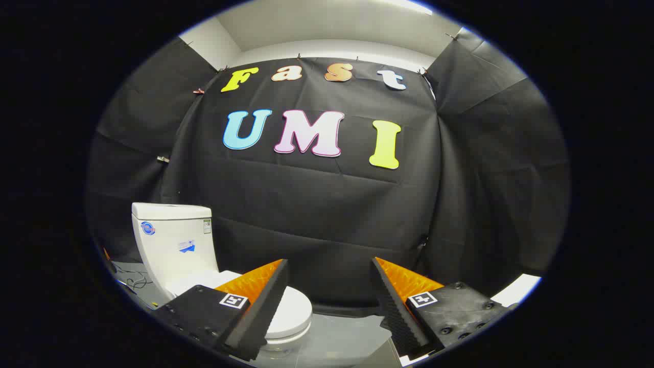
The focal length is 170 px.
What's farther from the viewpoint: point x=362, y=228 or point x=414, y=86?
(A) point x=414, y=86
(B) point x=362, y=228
(A)
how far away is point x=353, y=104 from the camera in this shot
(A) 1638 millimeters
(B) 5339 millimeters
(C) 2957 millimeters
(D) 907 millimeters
(D)
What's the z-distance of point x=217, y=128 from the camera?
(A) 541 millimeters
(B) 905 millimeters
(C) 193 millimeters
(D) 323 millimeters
(B)
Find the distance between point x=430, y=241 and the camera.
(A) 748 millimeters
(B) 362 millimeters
(A)
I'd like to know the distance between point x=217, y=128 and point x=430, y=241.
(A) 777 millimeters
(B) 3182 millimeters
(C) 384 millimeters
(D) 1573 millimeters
(D)
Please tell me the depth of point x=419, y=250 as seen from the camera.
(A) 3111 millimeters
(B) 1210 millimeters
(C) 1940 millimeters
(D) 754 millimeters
(D)
